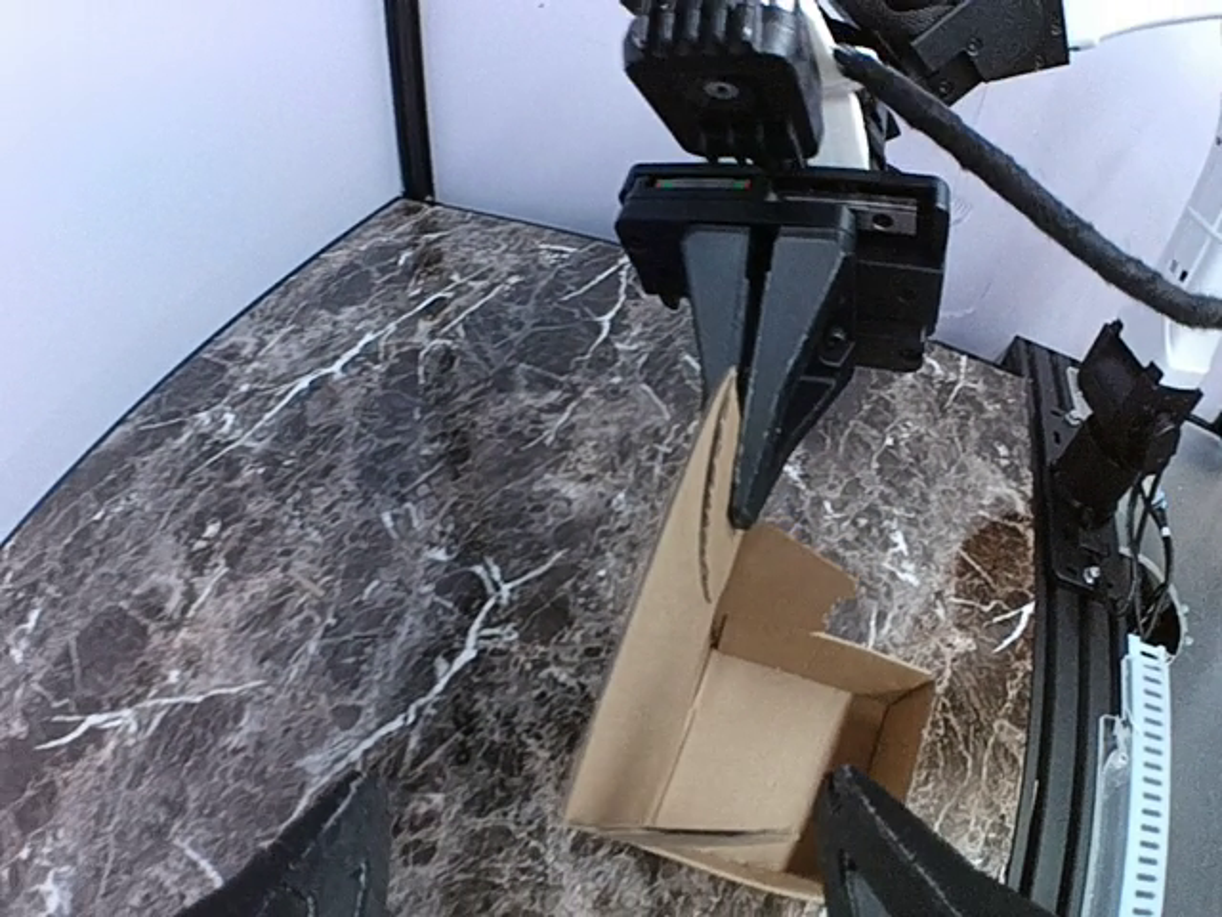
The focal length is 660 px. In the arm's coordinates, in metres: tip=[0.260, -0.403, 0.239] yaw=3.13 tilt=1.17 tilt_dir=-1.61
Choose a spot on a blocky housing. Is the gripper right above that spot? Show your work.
Blocky housing: at (879, 268)
Going straight down, the gripper lands at: (584, 908)
Gap right in the picture ≈ 0.080 m
Gap up in the picture ≈ 0.136 m
Picture right, in the arm's axes = (cos(yaw), sin(yaw)) = (cos(3.13), sin(3.13)) = (-1.000, 0.012)
Picture up, in the arm's axes = (-sin(yaw), cos(yaw)) = (-0.012, -1.000)
Move = gap right * picture right + gap up * picture up = 0.080 * (-1.000, 0.012) + 0.136 * (-0.012, -1.000) = (-0.082, -0.135) m
Target = tip + move = (0.260, -0.403) + (-0.082, -0.135) = (0.178, -0.538) m
Length of the move = sqrt((-0.082)^2 + (-0.135)^2) = 0.158 m
Lined up (within 0.02 m)? 0.158 >= 0.02, so no
